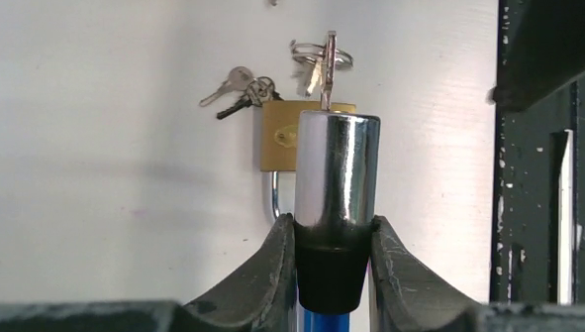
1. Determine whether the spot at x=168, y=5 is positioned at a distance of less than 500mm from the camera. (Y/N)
Y
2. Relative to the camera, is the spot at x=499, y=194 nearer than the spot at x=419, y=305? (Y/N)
N
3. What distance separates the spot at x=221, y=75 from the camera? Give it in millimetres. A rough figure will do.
325mm
